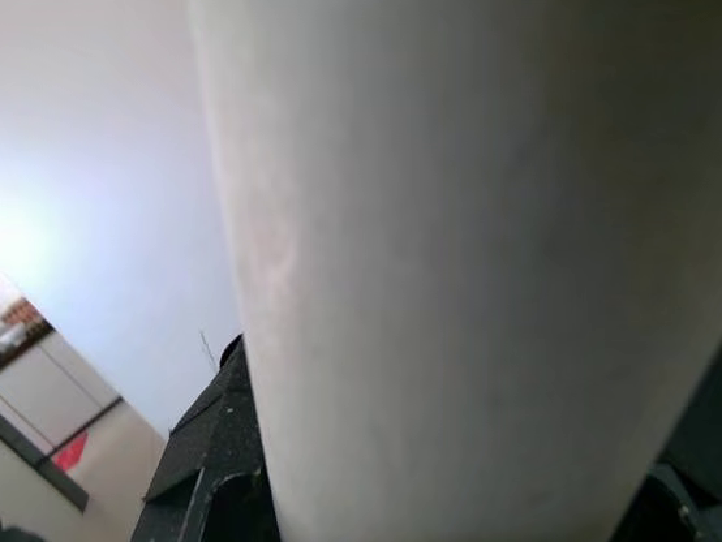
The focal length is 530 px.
What is the depth value of the spot at pixel column 241, row 74?
A) 4.5 cm B) 8.7 cm C) 17.1 cm D) 2.3 cm

A

Between the leg @ column 486, row 261 and the spot at pixel column 241, row 74, what's the distance?
A) 3.7 cm B) 5.2 cm C) 2.6 cm

C

Under 9 cm from the camera, the spot at pixel column 346, row 177?
A) Yes B) No

A

I want to know how far the leg @ column 486, row 261 is from the camera.
A) 4.5 cm B) 9.1 cm C) 36.7 cm D) 18.3 cm

A

